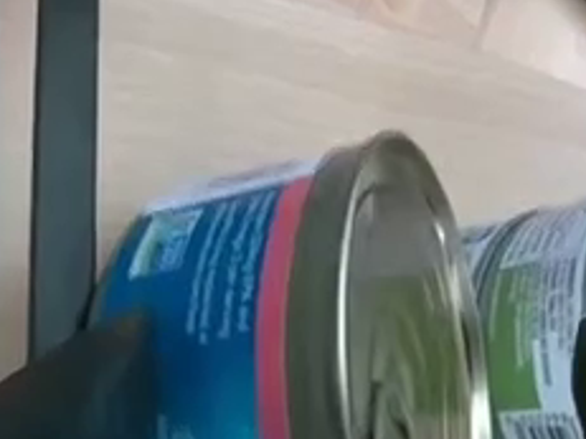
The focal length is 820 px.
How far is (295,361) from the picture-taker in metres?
0.101

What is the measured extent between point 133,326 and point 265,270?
0.060 feet

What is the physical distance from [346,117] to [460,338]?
8.9 centimetres

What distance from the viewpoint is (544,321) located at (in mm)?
161

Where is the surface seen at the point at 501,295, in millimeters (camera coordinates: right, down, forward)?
(44, 16, 172)

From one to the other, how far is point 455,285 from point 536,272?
0.108 feet

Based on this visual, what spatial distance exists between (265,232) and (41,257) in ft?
0.123

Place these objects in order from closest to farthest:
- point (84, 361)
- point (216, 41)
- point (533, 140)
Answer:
point (84, 361)
point (216, 41)
point (533, 140)

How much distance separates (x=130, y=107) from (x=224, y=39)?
1.27 inches

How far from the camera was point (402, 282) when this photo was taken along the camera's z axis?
0.427 ft

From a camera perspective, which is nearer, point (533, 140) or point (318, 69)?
point (318, 69)

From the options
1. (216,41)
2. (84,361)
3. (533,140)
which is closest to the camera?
(84,361)

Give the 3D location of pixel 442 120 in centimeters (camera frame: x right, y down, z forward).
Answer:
(4.4, -2.9, 24.2)

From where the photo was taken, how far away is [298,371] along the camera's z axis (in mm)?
100

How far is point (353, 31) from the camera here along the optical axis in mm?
223

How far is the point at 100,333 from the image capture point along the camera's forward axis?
95 mm

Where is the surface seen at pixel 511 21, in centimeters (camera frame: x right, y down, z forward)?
(14.6, -13.2, 54.4)

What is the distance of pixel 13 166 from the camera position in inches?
6.09

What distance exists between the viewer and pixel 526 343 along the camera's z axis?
16.3 cm

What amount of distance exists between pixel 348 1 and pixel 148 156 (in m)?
0.296

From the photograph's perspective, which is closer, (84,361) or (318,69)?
(84,361)

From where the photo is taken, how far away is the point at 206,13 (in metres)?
0.193
